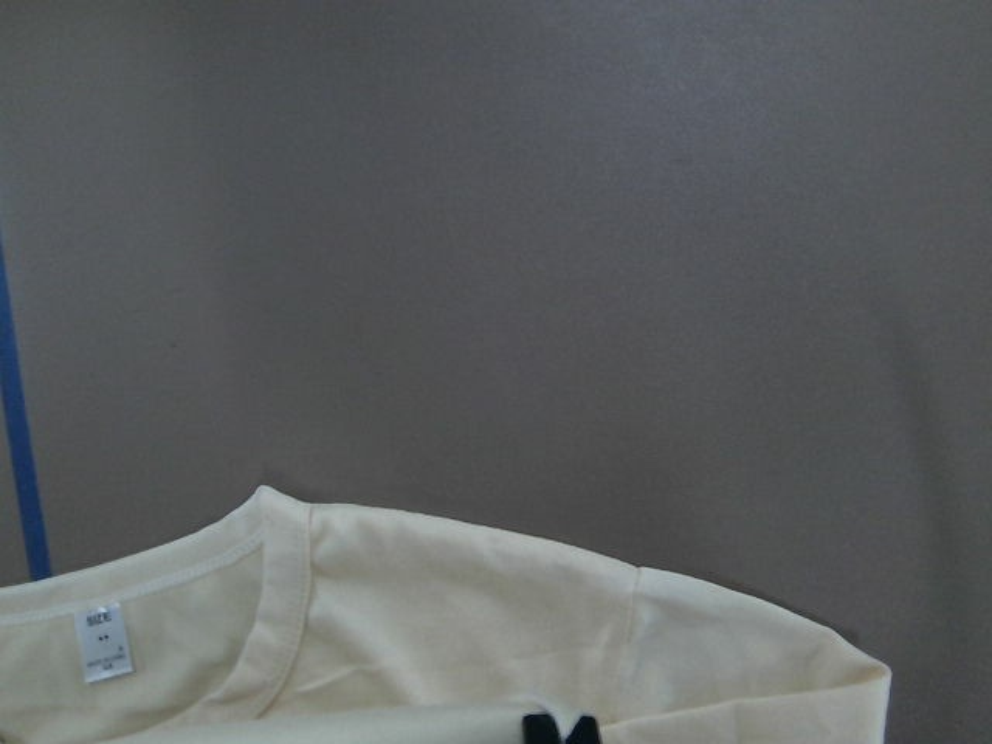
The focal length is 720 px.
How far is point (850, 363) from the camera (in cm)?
22.7
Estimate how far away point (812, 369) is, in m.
0.229
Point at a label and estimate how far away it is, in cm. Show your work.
Location: (104, 639)
Edge pixels: (95, 610), (110, 678)
Span in the image = √((110 - 95)² + (678 - 610)²) = 70 px
Actual span ≈ 2.6 cm
Distance = focal length × actual span / span in the image = 720 × 2.6 / 70 = 26.7 cm
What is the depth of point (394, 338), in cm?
25.8
